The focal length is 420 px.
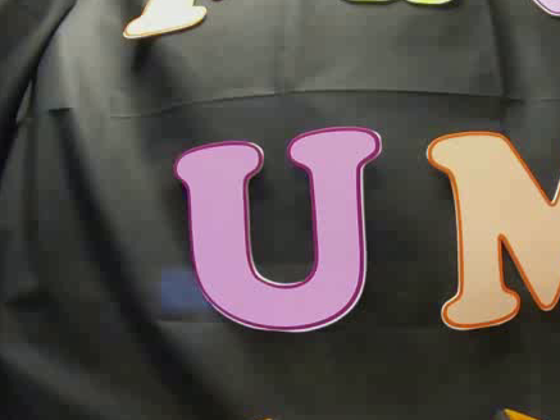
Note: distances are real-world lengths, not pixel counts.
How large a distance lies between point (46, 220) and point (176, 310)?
32.3 centimetres

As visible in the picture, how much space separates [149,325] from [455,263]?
1.595 ft

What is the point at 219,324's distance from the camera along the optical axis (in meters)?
0.59

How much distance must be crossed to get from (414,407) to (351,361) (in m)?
0.12

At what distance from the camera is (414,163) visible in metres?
0.55

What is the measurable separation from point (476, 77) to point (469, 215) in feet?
0.84

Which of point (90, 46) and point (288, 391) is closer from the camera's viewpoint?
point (288, 391)

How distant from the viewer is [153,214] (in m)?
0.65

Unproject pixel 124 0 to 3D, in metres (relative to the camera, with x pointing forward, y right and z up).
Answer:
(0.783, -0.389, 0.535)

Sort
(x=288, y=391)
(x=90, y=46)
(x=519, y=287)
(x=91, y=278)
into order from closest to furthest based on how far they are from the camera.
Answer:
(x=519, y=287)
(x=288, y=391)
(x=91, y=278)
(x=90, y=46)

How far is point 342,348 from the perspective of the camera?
542mm

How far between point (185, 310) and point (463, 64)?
0.61 metres

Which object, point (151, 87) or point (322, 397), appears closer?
point (322, 397)

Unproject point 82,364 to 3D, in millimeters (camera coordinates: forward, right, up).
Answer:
(625, -369, -290)

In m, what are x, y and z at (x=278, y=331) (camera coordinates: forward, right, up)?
(0.568, -0.007, -0.196)

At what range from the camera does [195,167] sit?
0.64 meters

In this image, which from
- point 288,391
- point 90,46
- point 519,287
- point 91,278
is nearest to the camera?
point 519,287

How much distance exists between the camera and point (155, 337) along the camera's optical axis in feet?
2.03

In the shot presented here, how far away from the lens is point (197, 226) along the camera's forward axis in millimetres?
619

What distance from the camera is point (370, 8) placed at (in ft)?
2.04

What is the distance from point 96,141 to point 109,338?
0.39m

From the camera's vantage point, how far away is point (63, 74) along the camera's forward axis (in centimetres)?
73.5
